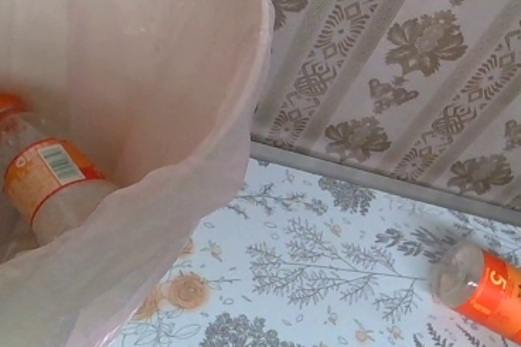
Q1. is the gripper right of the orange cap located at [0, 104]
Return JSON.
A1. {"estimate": true}

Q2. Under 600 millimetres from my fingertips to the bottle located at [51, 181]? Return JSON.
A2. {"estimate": true}

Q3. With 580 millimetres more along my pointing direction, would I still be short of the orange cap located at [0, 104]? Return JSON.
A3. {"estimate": false}

